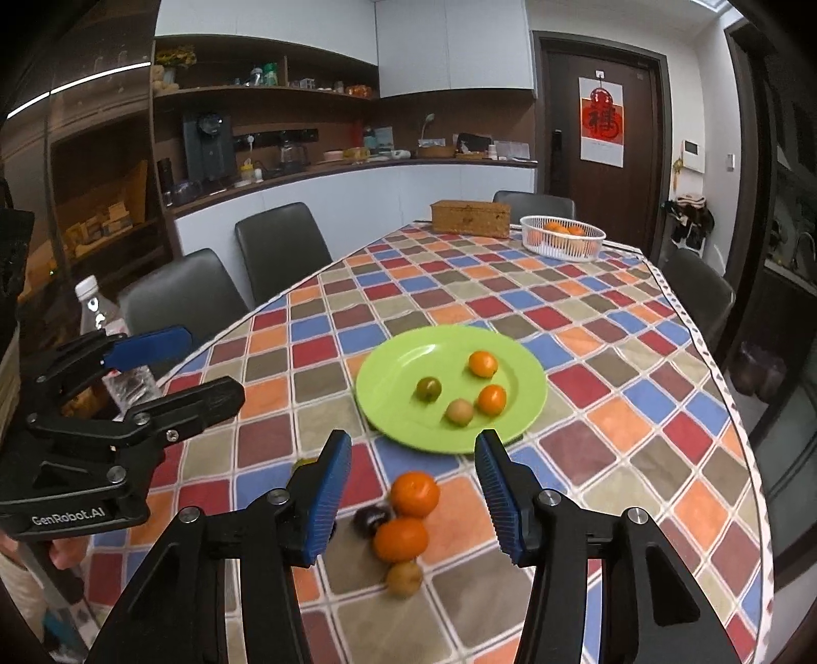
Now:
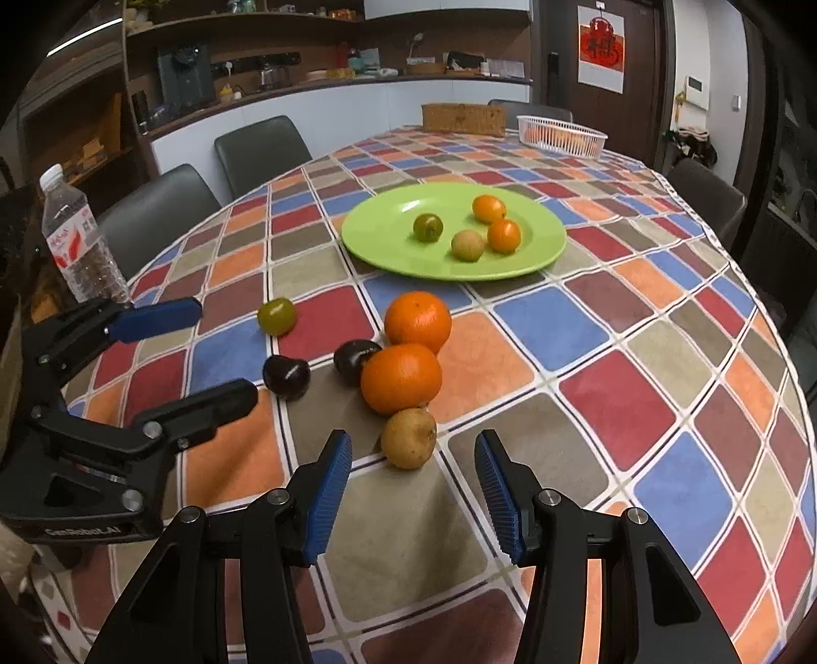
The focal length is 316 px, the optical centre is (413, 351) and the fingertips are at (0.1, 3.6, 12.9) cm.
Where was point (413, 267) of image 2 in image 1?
[414, 438]
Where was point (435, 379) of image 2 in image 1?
[424, 540]
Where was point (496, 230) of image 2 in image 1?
[485, 397]
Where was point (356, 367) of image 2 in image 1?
[370, 528]
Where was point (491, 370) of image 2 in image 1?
[467, 527]
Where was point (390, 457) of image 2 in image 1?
[391, 588]
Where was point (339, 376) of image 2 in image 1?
[357, 528]
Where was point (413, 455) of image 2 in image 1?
[407, 589]
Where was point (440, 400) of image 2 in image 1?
[428, 551]
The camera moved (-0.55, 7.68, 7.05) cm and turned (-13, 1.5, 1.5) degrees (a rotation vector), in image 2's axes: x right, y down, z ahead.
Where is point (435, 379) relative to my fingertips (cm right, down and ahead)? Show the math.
Match in image 1: (424, 540)
Lens distortion: too large to triangulate
Depth: about 15.0 cm
Right of the camera = (x - centre x) * depth / focal length = (435 - 413) * 15.0 / 316 = 1.0 cm
Down from the camera = (y - centre y) * depth / focal length = (379 - 351) * 15.0 / 316 = 1.3 cm
Offset = (right, down, depth) - fingertips = (1.0, 1.3, 15.0) - (0.1, 3.6, 12.9) = (0.9, -2.3, 2.1) cm
Between the fingers? no
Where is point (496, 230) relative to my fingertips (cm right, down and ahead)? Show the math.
Match in image 1: (485, 397)
Lens distortion: too large to triangulate
Depth: about 24.9 cm
Right of the camera: about 7.1 cm
Down from the camera: about -10.4 cm
Offset = (right, down, depth) - fingertips = (7.1, -10.4, 24.9) - (0.1, 3.6, 12.9) = (7.0, -14.0, 12.0) cm
Between the fingers? no
